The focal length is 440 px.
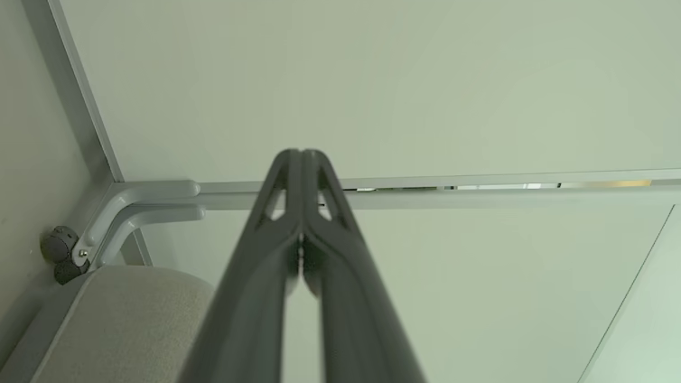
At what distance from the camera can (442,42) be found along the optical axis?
722 millimetres

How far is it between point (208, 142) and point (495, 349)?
96.4 centimetres

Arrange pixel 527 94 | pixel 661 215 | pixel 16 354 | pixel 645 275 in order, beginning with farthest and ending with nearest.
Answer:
1. pixel 645 275
2. pixel 661 215
3. pixel 527 94
4. pixel 16 354

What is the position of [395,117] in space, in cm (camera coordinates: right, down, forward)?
(10.0, -13.6, 81.6)

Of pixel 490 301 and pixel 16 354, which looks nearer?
pixel 16 354

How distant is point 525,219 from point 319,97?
521mm

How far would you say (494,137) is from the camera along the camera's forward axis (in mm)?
853

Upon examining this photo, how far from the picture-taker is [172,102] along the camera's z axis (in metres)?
0.770

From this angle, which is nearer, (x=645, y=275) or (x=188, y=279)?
(x=188, y=279)

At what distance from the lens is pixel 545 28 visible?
0.713m

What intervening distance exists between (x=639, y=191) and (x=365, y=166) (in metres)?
0.552

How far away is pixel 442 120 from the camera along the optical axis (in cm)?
82.3

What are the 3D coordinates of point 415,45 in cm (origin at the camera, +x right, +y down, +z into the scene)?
(12.4, -24.0, 72.4)

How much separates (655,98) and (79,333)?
1.013 meters

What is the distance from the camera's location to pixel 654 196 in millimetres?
951

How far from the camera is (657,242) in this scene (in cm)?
104.3

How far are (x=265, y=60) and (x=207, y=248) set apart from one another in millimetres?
499

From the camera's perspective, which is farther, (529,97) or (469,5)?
(529,97)

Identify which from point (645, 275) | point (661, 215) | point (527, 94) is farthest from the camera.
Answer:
point (645, 275)

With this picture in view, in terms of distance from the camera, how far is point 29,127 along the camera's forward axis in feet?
2.247

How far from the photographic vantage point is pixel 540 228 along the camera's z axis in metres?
1.005

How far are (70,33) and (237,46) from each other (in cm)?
28.6

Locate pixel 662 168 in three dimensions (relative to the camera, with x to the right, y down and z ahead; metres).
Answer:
(0.624, -0.047, 0.916)
